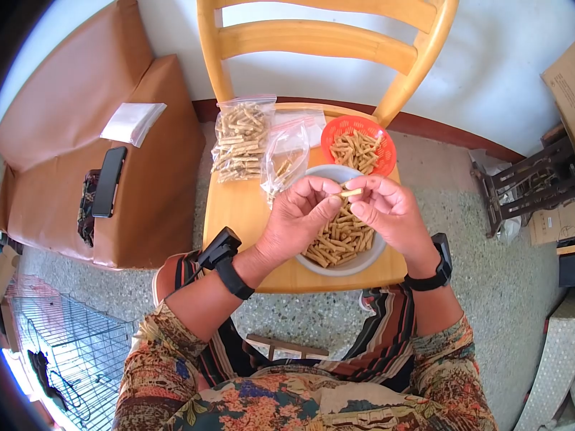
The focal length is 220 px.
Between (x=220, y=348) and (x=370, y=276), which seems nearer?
(x=220, y=348)

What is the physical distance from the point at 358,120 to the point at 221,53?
1.066 feet

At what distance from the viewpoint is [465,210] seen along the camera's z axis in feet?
2.90

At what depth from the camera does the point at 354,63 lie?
577 millimetres

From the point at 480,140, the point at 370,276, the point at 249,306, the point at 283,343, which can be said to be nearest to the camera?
the point at 370,276

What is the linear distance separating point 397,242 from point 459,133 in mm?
1126

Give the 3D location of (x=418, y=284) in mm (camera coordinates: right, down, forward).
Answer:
(188, 102, 269)

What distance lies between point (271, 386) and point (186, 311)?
0.526 ft

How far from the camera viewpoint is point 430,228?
33.73 inches

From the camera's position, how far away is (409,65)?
298 millimetres

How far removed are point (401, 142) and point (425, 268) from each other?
89.7 cm

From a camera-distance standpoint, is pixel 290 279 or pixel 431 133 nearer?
pixel 290 279

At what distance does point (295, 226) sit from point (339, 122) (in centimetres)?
30.0

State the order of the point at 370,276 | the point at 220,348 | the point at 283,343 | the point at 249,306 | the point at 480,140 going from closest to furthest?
the point at 220,348 < the point at 370,276 < the point at 283,343 < the point at 249,306 < the point at 480,140

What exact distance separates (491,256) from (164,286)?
4.690 ft

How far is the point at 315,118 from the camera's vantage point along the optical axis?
48.1 centimetres

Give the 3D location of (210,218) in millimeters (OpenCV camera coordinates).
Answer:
(-156, 5, 425)

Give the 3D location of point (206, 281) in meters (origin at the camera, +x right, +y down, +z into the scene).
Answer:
(-0.112, 0.088, 0.277)

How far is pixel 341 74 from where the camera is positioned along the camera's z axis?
2.028ft

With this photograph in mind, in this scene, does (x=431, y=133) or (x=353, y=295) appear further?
(x=431, y=133)

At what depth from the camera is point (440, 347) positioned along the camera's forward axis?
0.24 metres

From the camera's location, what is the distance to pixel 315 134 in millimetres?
474

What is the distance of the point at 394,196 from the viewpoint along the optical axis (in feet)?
0.83
